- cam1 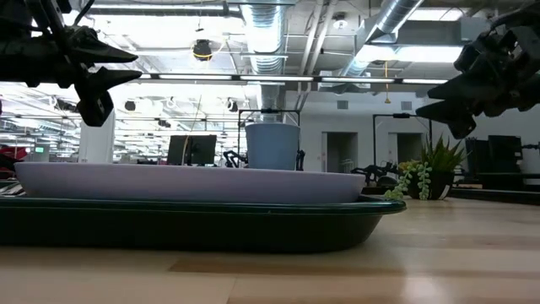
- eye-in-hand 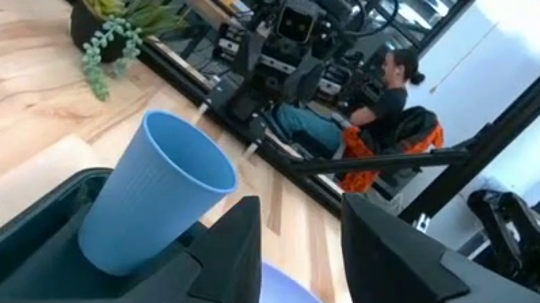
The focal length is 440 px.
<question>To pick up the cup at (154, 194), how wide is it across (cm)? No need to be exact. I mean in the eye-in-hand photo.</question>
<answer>6 centimetres</answer>
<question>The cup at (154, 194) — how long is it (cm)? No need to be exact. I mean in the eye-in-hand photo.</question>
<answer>12 centimetres</answer>
